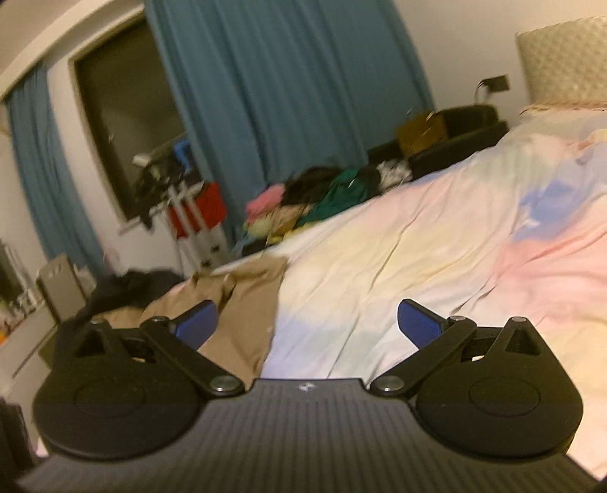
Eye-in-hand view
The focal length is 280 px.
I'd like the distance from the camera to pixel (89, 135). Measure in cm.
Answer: ~157.5 cm.
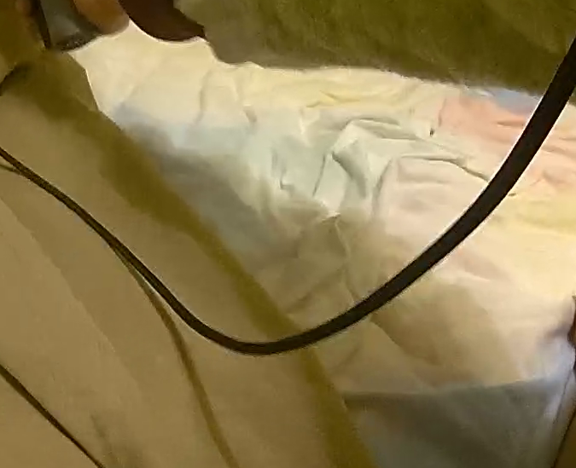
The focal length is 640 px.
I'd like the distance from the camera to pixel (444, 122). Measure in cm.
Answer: ~66.0 cm.
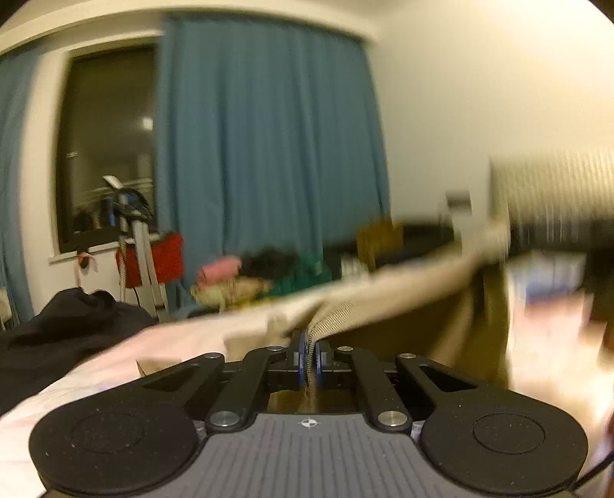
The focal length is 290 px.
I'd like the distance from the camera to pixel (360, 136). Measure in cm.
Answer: ~212.8 cm.
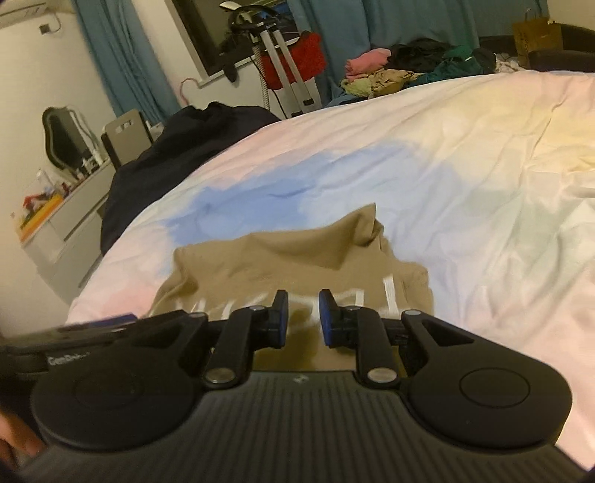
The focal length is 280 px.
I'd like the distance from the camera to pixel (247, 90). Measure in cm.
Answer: ~163.1 cm.
